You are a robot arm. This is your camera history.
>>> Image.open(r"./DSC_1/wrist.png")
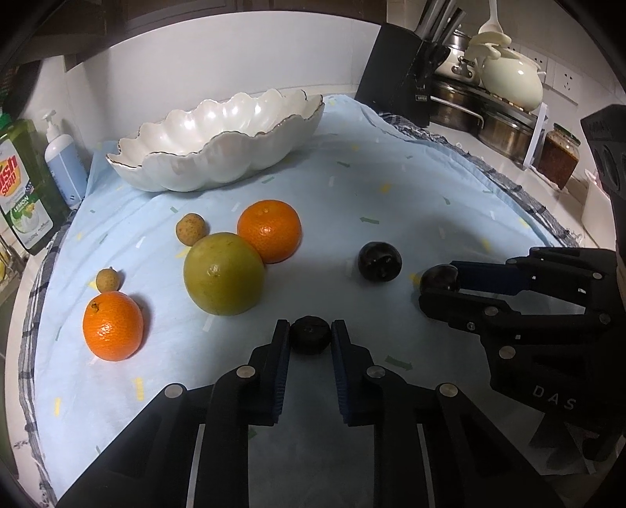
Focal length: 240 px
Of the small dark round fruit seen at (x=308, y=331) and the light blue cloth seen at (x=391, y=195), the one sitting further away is the light blue cloth.
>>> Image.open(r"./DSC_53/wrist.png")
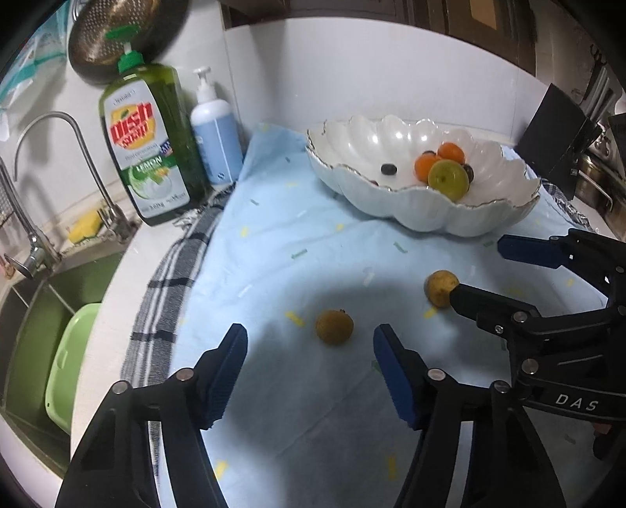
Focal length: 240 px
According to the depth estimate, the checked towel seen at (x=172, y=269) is 0.207m from the camera.
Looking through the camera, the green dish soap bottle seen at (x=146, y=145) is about 0.209m away.
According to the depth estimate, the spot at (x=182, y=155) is 0.247m from the camera.
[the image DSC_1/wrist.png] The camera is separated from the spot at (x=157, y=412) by 0.053m.
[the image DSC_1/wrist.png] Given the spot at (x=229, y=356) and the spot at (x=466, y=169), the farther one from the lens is the spot at (x=466, y=169).
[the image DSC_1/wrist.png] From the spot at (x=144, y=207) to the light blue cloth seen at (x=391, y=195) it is 0.261m.
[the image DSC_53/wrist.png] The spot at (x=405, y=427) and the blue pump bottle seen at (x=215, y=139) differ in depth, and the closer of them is the spot at (x=405, y=427).
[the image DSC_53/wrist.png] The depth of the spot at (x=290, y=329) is 0.157m.
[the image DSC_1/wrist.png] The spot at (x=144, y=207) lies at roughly 0.214m from the camera.
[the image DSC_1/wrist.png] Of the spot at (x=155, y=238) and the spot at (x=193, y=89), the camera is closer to the spot at (x=155, y=238).
